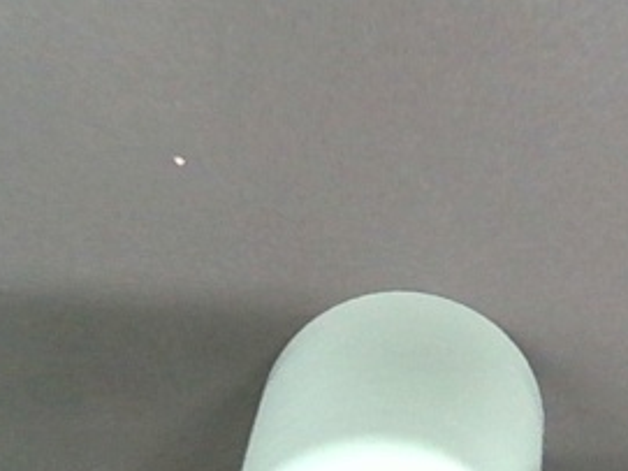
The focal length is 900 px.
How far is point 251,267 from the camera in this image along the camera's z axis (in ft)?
0.791

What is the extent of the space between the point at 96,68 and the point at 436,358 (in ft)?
0.380

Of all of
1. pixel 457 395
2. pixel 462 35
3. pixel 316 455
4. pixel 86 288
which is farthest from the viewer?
pixel 86 288

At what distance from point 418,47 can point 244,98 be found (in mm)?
46

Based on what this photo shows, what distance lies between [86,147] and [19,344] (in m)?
0.056

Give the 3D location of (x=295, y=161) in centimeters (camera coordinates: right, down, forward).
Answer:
(-0.4, -1.9, 23.5)

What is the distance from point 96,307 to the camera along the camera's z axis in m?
0.248

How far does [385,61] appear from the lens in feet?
0.750

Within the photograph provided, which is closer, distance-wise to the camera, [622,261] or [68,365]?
[622,261]

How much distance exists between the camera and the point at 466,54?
226 millimetres

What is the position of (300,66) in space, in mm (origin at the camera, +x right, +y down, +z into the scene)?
(-3, -43, 232)

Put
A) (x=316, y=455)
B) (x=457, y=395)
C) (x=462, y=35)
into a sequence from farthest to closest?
(x=462, y=35)
(x=457, y=395)
(x=316, y=455)

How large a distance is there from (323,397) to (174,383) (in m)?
0.074

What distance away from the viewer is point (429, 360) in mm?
195

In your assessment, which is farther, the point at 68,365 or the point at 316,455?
the point at 68,365

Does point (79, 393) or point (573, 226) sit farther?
point (79, 393)

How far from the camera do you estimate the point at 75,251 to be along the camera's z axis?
0.247 meters

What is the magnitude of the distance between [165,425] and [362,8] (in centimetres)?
12.3

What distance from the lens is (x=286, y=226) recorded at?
0.238 m

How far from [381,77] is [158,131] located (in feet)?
0.194

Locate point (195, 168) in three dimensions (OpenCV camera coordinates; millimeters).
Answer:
(-30, -18, 239)

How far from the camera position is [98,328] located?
24.9 cm

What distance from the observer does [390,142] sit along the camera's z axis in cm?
23.1
